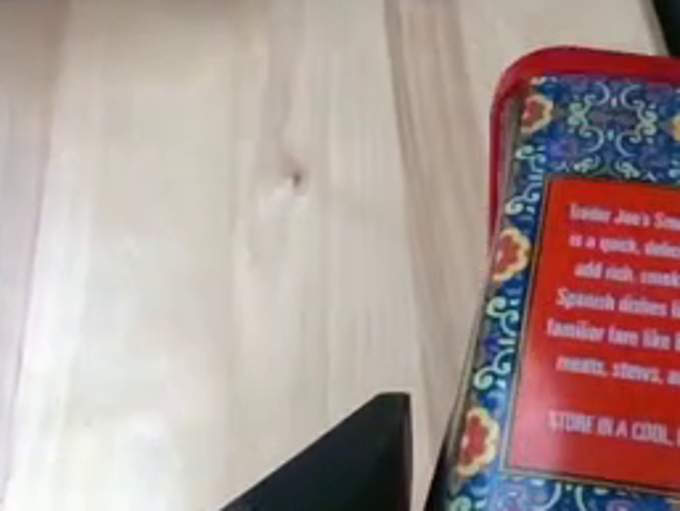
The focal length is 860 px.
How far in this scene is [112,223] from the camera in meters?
0.23

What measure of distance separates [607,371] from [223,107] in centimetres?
18.7

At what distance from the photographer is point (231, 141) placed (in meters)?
0.25

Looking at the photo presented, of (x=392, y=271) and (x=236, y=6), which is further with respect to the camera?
(x=236, y=6)

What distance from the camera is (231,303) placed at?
0.738 ft

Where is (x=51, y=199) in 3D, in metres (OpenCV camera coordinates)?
(-0.073, -0.014, 0.238)

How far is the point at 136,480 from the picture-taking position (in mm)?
201

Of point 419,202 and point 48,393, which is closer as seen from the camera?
point 48,393

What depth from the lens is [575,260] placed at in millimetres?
97

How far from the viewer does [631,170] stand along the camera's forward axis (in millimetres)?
103

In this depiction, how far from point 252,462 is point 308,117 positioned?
0.10 meters

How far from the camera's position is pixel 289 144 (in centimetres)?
25.1

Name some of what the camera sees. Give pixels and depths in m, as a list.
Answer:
- tin (652, 374): 0.088 m

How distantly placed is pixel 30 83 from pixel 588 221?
19.9cm

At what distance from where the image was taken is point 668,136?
106 millimetres

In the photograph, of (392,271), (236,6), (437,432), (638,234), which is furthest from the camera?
(236,6)

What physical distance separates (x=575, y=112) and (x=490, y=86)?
0.533 feet

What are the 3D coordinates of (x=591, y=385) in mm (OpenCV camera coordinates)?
(27, 14, 89)
